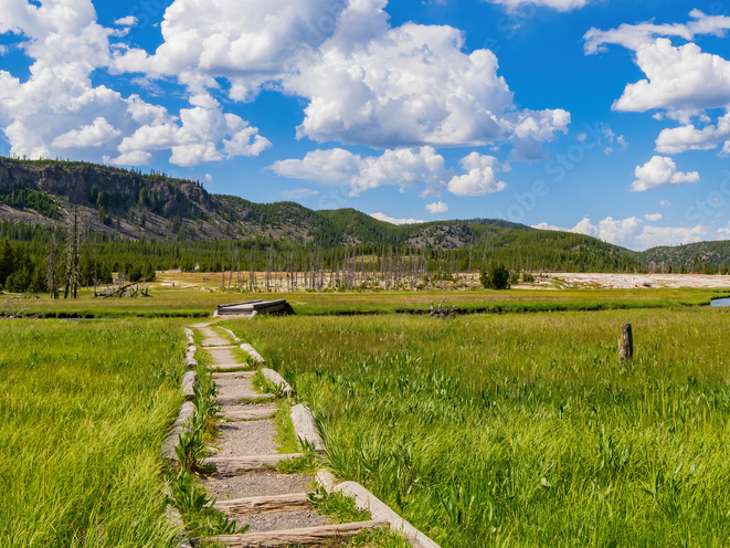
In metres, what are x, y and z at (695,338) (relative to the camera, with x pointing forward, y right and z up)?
(20.56, 12.77, -2.54)

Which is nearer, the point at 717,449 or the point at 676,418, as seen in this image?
the point at 717,449

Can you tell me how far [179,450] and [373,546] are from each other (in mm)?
2834

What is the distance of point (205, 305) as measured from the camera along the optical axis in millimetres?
67049

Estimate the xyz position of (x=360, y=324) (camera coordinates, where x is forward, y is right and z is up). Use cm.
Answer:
(2975, -13, -269)

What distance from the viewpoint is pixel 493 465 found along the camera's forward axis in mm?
6613

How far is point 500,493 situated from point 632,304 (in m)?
62.9

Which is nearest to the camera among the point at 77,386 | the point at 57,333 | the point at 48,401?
the point at 48,401

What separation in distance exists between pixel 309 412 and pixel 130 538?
4.59m

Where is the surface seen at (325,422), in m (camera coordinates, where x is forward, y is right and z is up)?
(8.19, -0.54, -2.15)

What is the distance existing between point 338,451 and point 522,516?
240 centimetres

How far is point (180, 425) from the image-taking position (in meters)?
7.88

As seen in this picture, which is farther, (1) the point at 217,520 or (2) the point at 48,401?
(2) the point at 48,401

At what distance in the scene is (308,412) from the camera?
346 inches

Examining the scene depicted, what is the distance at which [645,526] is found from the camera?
4.93 m

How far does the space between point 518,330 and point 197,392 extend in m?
17.8

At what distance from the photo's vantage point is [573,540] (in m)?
4.57

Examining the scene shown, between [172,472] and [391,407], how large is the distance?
4.02m

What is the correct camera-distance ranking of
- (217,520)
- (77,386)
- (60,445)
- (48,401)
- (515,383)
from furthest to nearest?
(515,383) → (77,386) → (48,401) → (60,445) → (217,520)

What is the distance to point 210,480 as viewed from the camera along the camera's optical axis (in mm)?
6681

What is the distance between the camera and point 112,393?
9053mm

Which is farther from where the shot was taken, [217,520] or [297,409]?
[297,409]

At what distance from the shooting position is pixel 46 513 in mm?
4616
